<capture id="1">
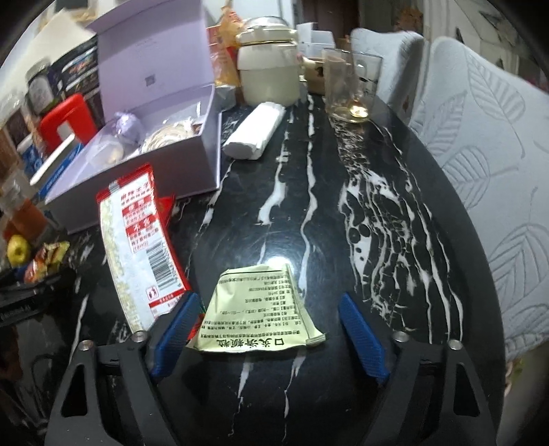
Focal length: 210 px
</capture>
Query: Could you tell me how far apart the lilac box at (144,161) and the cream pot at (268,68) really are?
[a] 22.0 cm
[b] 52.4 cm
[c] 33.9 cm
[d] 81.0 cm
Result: [a] 22.0 cm
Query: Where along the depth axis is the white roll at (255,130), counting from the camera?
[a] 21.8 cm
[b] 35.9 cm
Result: [a] 21.8 cm
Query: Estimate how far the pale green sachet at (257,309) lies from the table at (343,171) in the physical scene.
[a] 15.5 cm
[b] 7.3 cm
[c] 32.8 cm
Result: [a] 15.5 cm
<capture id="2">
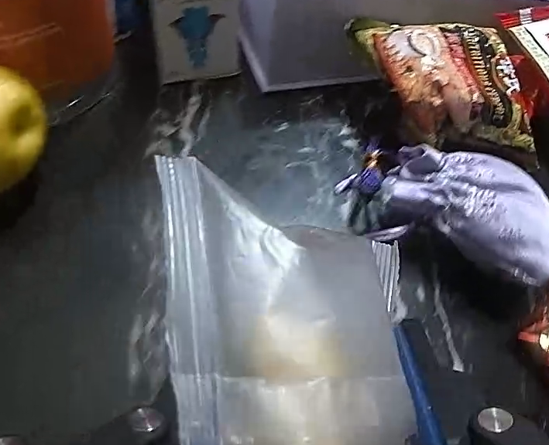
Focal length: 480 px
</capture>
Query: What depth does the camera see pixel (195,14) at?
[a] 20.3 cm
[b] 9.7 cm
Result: [a] 20.3 cm
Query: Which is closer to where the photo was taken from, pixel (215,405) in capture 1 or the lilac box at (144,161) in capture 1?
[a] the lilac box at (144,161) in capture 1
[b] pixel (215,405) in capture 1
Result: [b] pixel (215,405) in capture 1
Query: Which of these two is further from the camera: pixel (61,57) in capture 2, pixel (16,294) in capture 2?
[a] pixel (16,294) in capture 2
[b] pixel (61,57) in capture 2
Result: [b] pixel (61,57) in capture 2
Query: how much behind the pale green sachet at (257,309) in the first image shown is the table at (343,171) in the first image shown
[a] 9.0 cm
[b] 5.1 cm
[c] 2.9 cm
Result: [a] 9.0 cm
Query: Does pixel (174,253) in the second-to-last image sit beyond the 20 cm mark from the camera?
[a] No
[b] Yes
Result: [a] No
